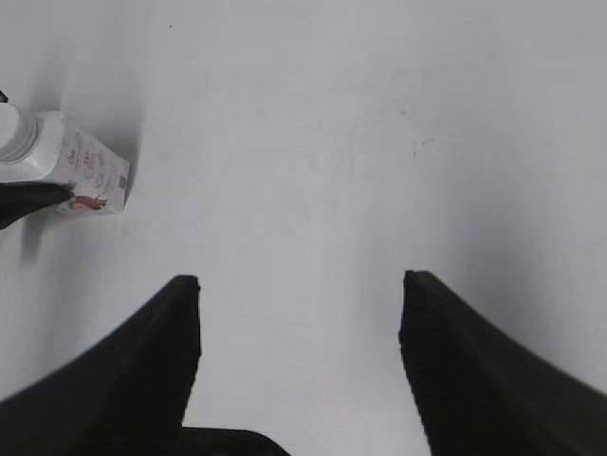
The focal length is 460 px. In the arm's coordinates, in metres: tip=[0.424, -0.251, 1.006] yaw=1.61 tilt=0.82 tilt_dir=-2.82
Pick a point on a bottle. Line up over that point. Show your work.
Bottle: at (81, 166)
Spot straight below the gripper: (387, 353)
Offset right in the picture ~ -0.218 m
Offset up in the picture ~ 0.142 m
Picture right, in the arm's axes = (cos(yaw), sin(yaw)) = (cos(1.61), sin(1.61)) = (-0.039, 0.999)
Picture up, in the arm's axes = (-sin(yaw), cos(yaw)) = (-0.999, -0.039)
Move = offset right * picture right + offset up * picture up = -0.218 * (-0.039, 0.999) + 0.142 * (-0.999, -0.039) = (-0.133, -0.223) m
Target = tip + move = (0.424, -0.251) + (-0.133, -0.223) = (0.291, -0.474) m
Length of the move = sqrt((-0.133)**2 + (-0.223)**2) = 0.260 m
Lined up to begin with (within 0.02 m)? 0.260 >= 0.02, so no
